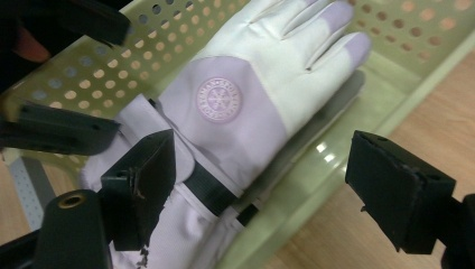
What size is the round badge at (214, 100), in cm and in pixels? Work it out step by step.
Actual size ≈ 2.8 cm
Endpoints: (197, 100), (240, 100)
Apparent size = 240 − 197 = 43 px
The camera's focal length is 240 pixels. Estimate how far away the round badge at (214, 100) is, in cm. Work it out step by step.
Depth = focal length × actual size ÷ apparent size = 240 × 2.8 ÷ 43 = 15.6 cm
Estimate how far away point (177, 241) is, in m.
0.135
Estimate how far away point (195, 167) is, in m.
0.145
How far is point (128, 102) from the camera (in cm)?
25.2
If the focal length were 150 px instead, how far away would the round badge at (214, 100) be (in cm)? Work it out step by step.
Depth = focal length × actual size ÷ apparent size = 150 × 2.8 ÷ 43 = 9.8 cm
